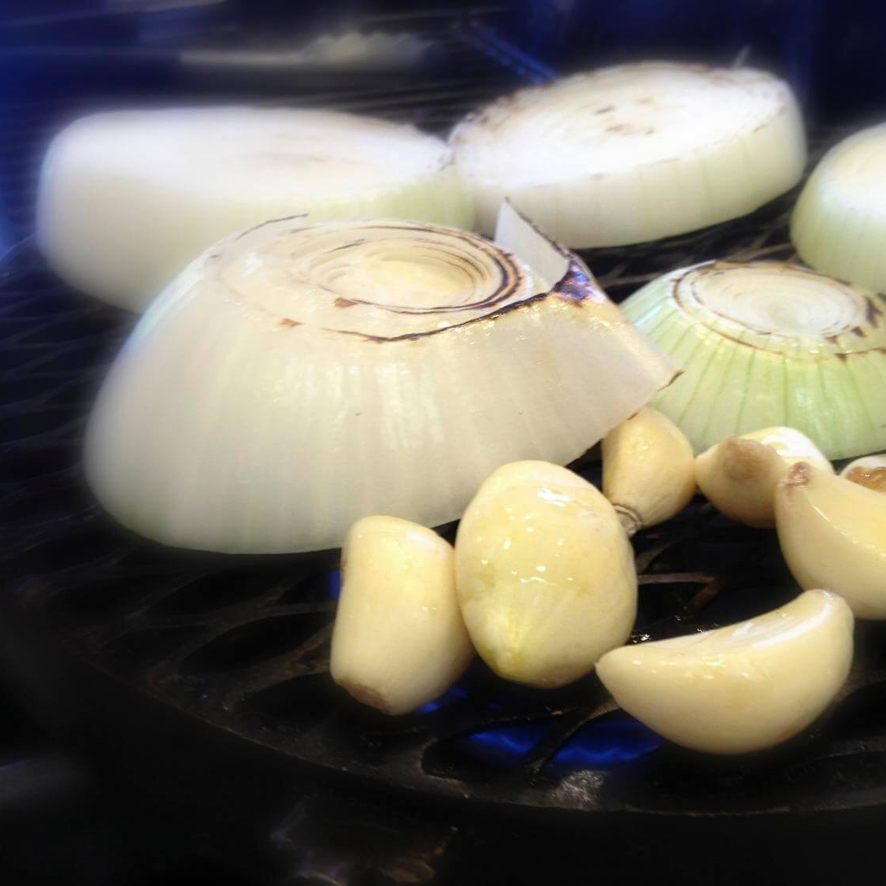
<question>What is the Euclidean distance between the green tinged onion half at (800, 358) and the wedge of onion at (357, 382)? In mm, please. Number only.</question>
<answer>83</answer>
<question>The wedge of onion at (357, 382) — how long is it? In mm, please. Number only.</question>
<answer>87</answer>
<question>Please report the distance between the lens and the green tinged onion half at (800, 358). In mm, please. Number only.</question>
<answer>263</answer>
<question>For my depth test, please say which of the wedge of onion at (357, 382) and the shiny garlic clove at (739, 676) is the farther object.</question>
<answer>wedge of onion</answer>
